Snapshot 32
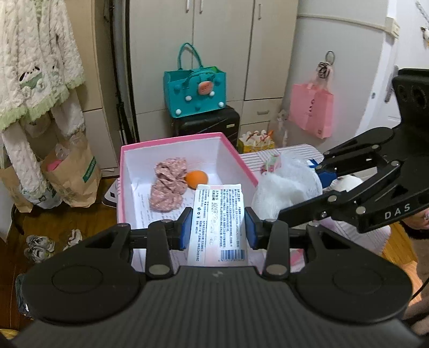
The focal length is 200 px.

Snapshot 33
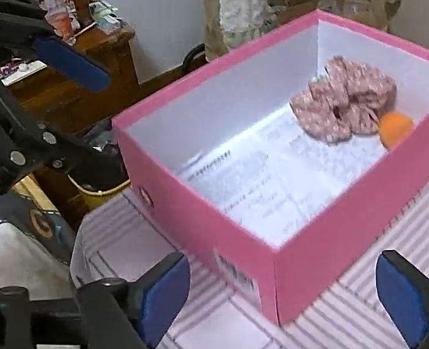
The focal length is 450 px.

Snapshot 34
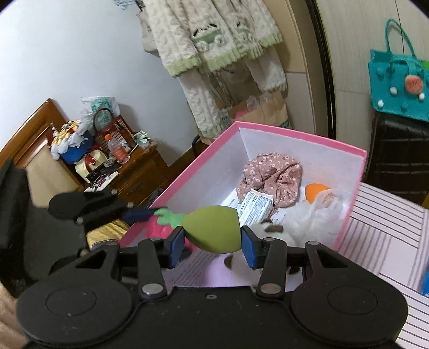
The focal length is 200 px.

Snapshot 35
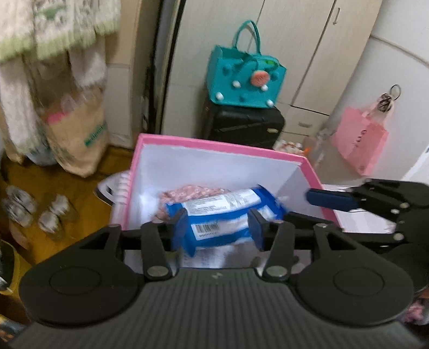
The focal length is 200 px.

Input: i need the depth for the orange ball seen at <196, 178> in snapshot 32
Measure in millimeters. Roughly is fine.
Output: 413 mm
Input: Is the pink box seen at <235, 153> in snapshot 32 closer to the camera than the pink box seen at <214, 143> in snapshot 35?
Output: No
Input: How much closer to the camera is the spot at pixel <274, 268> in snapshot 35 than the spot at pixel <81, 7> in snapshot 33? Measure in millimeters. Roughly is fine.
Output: 1096 mm
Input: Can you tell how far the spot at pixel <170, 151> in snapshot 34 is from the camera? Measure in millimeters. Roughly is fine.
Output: 1478 mm
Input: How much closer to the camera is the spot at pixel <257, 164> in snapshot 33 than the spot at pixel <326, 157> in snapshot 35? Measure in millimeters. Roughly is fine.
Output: 674 mm
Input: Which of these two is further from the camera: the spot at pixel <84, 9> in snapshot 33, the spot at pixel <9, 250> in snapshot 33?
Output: The spot at pixel <84, 9> in snapshot 33
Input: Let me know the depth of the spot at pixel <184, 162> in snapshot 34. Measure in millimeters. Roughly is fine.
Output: 1571 mm
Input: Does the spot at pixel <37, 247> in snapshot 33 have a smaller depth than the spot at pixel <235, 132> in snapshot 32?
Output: Yes
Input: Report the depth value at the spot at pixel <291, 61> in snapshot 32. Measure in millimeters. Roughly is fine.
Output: 1206 mm
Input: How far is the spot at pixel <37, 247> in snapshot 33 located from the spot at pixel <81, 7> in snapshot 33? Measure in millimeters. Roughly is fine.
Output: 669 mm
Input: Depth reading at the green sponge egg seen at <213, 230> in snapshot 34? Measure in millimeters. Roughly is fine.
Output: 142 mm
